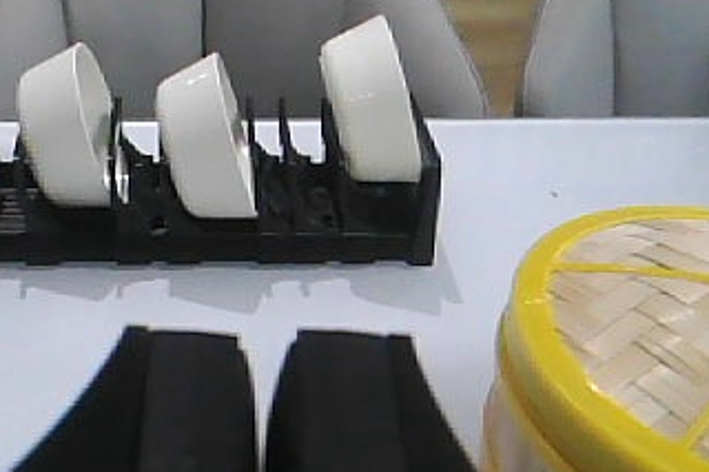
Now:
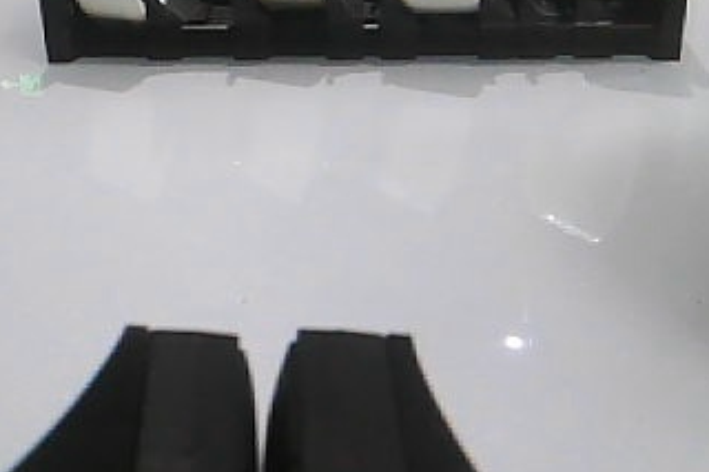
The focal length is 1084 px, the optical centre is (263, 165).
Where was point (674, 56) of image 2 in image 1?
[428, 261]
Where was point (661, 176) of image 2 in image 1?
hidden
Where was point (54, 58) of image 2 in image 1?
out of view
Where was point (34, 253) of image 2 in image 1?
out of view
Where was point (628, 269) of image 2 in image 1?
out of view
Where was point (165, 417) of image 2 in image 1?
on the gripper
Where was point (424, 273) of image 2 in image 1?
out of view
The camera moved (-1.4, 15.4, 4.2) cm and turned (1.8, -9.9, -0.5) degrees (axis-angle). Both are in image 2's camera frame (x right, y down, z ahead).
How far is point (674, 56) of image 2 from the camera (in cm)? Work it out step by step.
In image 1: (428, 261)
Lens distortion: small
Without the rotation = (428, 261) rotated by (-1.8, 9.9, 0.5) degrees = (627, 303)
Disparity in y = 303 - 56 = 247 px
Pixels from centre = 303 - 165 = 138 px
Depth = (focal length × move down - pixels from centre × move ahead) / disparity = (1084 × 15.4 - 138 × 4.2) / 247 = (16693.6 - 579.6) / 247 = 16114 / 247 = 65.2 cm
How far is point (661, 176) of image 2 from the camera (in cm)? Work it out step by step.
In image 1: hidden, so can't triangulate
Estimated depth ≈ 53.5 cm
